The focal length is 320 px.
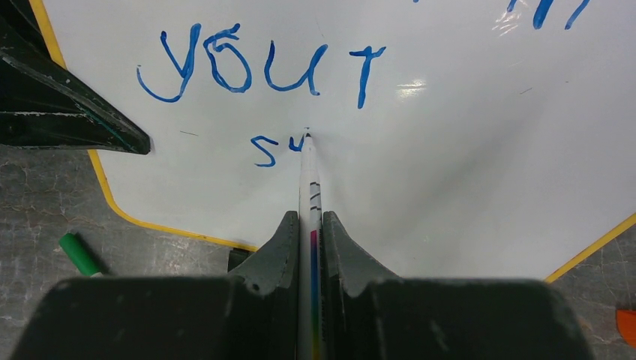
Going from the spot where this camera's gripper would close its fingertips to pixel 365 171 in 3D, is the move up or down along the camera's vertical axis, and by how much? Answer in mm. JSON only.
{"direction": "up", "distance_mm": 23}

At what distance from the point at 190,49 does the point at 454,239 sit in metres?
0.205

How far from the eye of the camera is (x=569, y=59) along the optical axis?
0.461 ft

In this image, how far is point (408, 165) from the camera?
190 millimetres

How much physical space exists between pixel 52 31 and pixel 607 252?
46.8 centimetres

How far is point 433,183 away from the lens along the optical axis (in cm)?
19.7

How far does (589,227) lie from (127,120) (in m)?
0.295

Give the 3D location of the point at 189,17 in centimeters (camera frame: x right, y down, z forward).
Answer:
(-5.9, -7.6, 14.8)

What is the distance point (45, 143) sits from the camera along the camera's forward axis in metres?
0.191

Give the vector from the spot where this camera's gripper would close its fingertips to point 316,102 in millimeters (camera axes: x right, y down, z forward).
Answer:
(1, -59, 20)

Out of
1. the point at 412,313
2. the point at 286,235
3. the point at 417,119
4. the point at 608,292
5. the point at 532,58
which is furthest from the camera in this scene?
the point at 608,292

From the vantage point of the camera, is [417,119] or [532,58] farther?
[417,119]

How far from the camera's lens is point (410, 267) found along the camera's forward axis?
257 millimetres

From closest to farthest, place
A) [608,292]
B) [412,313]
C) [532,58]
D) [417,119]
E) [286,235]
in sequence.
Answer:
[412,313]
[286,235]
[532,58]
[417,119]
[608,292]

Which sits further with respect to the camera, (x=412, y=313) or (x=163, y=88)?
(x=163, y=88)

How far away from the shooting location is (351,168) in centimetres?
19.7

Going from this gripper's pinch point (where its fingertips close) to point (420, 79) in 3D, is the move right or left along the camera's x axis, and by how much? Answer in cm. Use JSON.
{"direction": "right", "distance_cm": 5.1}

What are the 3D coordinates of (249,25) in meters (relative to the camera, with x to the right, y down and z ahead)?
(-0.031, -0.071, 0.148)

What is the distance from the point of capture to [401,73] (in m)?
0.154

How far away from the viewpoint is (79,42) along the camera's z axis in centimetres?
16.2

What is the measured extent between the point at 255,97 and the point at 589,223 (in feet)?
0.726

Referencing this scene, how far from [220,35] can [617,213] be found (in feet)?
0.822

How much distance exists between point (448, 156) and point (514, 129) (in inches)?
1.37

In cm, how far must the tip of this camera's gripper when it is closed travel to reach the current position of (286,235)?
4.1

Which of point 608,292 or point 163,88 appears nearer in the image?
point 163,88

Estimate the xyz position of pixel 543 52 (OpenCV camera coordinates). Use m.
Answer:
(0.099, -0.056, 0.140)

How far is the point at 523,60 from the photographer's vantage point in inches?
5.63
